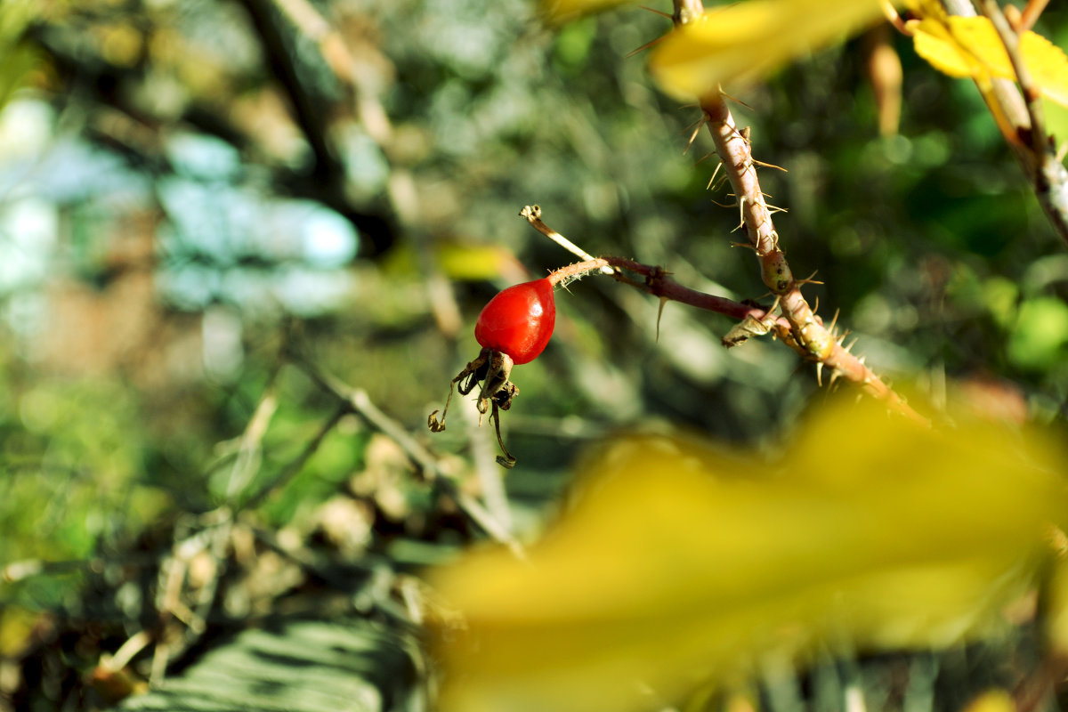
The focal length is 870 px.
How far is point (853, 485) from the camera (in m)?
0.083
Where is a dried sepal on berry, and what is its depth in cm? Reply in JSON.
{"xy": [487, 394], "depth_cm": 15.9}
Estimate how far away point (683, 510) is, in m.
0.081
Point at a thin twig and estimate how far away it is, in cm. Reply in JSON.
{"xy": [412, 451], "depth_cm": 24.5}
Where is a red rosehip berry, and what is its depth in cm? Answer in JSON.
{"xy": [503, 351], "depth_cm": 15.7}
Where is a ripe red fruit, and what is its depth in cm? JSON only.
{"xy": [518, 320], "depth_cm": 15.4}
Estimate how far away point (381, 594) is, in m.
0.307
